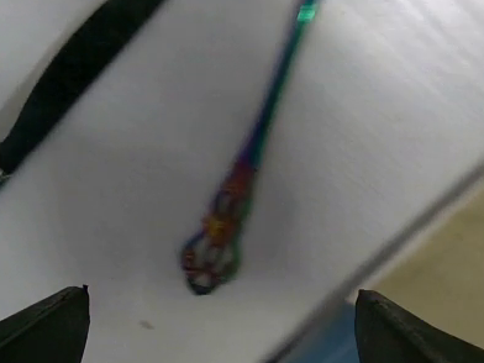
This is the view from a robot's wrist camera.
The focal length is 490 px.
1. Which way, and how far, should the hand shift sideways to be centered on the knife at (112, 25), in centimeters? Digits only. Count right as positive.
-3.7
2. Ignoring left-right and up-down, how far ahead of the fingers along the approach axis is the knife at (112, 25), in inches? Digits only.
3.1
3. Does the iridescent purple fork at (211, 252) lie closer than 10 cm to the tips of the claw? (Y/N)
Y
